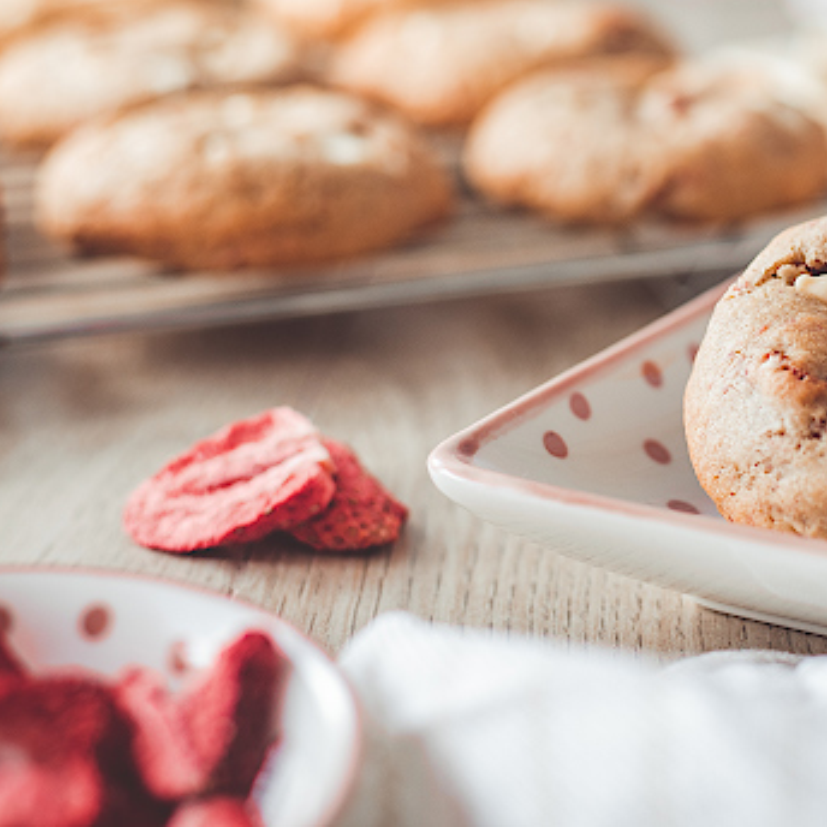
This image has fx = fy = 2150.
the freeze-dried strawberry slice at (234, 486) real-world length = 3.4 centimetres
measured depth of the freeze-dried strawberry slice at (234, 486) = 34.3 centimetres
